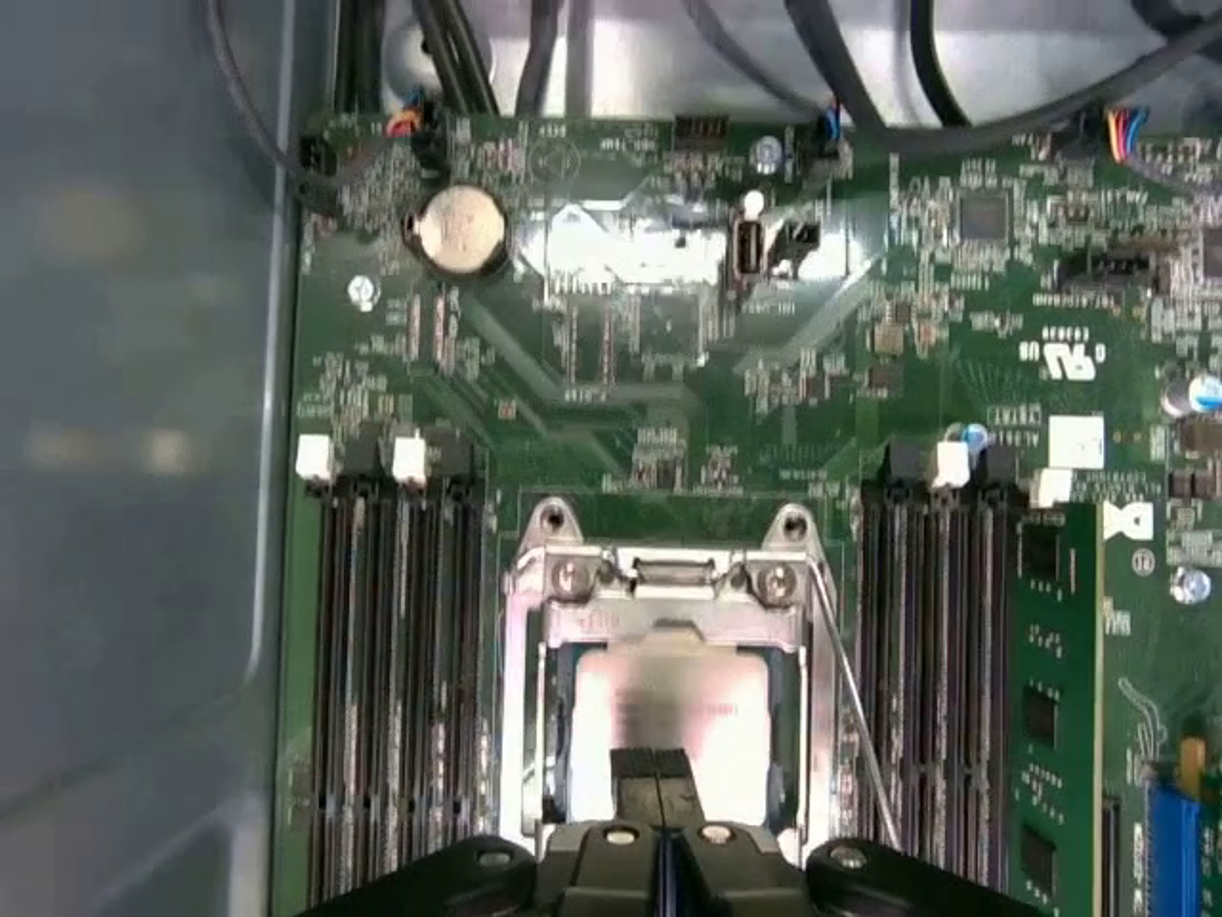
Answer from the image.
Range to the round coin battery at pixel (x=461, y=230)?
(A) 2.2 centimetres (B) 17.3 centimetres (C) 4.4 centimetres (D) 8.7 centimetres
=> B
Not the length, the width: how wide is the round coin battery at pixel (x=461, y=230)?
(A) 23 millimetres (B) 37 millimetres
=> A
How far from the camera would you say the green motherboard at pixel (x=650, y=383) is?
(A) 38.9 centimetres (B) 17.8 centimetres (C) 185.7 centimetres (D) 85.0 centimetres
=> B
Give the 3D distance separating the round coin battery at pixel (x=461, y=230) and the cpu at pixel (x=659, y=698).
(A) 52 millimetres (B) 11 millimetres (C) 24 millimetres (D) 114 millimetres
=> D
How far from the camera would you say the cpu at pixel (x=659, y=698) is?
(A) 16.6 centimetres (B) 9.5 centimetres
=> A
